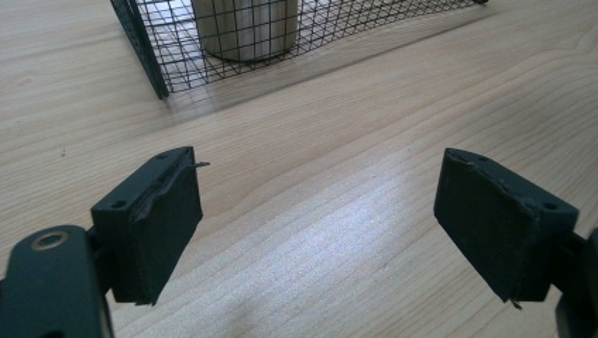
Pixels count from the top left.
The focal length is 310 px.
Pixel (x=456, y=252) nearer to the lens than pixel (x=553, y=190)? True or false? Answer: True.
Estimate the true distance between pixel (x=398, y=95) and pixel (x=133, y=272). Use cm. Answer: Measured in 3D, the distance from pixel (x=398, y=95) to pixel (x=133, y=272) is 22.2 centimeters.
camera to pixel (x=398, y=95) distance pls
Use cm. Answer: The distance between the camera and pixel (x=398, y=95) comes out to 24.1 centimeters.
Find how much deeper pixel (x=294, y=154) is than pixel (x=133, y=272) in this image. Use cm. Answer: Relative to the camera, pixel (x=294, y=154) is deeper than pixel (x=133, y=272) by 12.8 centimeters.
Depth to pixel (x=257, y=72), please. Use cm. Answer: The camera depth at pixel (x=257, y=72) is 25.0 centimeters.
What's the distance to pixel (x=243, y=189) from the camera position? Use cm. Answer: The camera sees pixel (x=243, y=189) at a depth of 18.2 centimeters.
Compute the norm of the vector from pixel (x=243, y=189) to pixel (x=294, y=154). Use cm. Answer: The real-world distance between pixel (x=243, y=189) and pixel (x=294, y=154) is approximately 4.1 centimeters.
